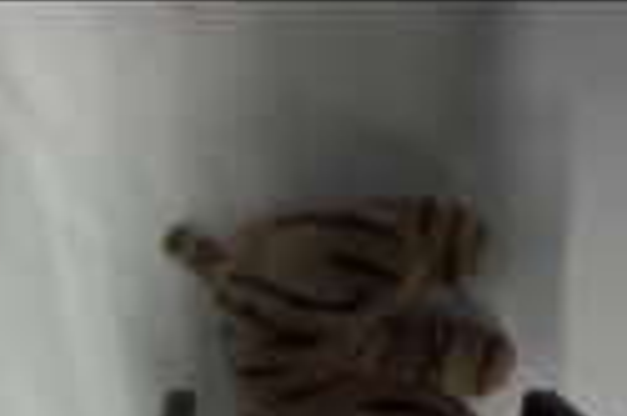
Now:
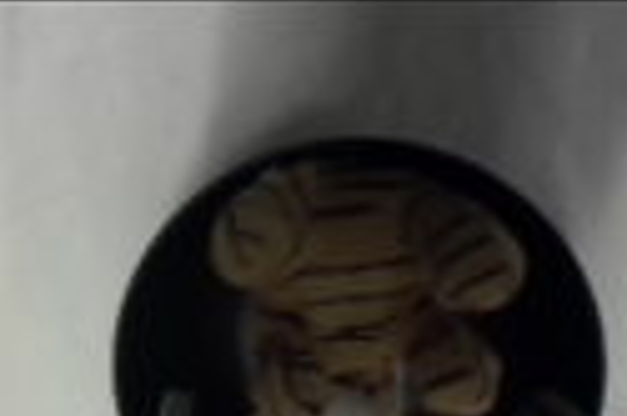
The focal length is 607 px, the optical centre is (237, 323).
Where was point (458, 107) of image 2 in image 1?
out of view
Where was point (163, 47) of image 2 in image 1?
out of view
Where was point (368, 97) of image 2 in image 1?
out of view
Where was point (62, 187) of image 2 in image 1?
out of view
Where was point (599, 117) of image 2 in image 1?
out of view
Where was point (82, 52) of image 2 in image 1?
out of view
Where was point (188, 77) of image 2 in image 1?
out of view
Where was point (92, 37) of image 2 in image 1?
out of view
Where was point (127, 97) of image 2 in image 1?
out of view
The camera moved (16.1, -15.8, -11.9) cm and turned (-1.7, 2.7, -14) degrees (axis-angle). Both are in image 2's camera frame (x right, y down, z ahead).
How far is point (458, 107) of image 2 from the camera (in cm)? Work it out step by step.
Match in image 1: out of view, so can't triangulate
Depth ≈ 24.6 cm
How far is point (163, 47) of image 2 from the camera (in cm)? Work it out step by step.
Match in image 1: out of view, so can't triangulate
Depth ≈ 25.0 cm
